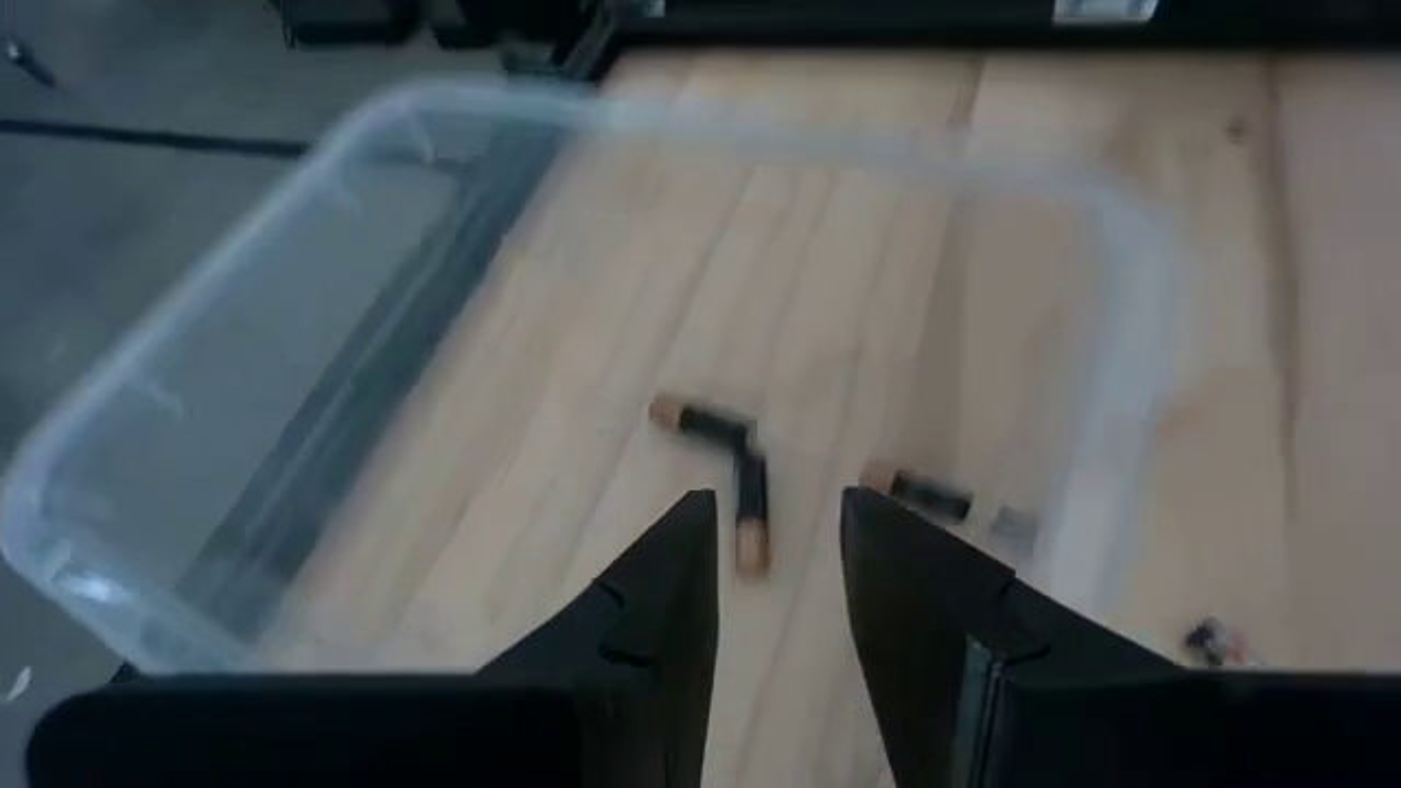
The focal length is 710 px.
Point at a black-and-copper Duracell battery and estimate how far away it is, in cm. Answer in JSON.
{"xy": [887, 473], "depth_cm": 28.8}
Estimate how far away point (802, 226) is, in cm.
37.8
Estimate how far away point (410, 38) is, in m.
2.372
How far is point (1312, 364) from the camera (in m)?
0.279
